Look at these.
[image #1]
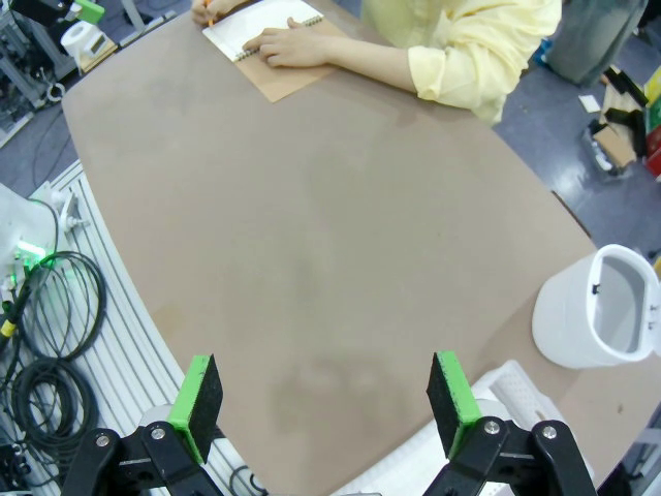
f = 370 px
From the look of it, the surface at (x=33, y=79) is 61in from the camera.
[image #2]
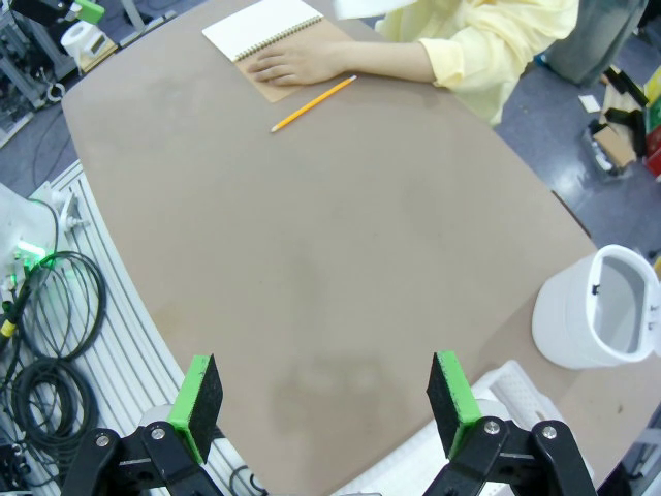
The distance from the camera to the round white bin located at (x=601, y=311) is 17in.
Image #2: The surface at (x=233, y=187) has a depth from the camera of 21in.
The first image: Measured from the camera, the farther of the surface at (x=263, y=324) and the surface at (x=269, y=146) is the surface at (x=269, y=146).
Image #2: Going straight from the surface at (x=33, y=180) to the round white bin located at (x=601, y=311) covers 95in.
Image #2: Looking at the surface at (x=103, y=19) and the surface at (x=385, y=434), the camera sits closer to the surface at (x=385, y=434).
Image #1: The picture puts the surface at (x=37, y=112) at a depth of 69in.
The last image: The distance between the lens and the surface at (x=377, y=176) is 21in.
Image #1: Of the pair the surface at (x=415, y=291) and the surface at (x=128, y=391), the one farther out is the surface at (x=128, y=391).
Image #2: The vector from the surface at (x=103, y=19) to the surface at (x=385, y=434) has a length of 125in.
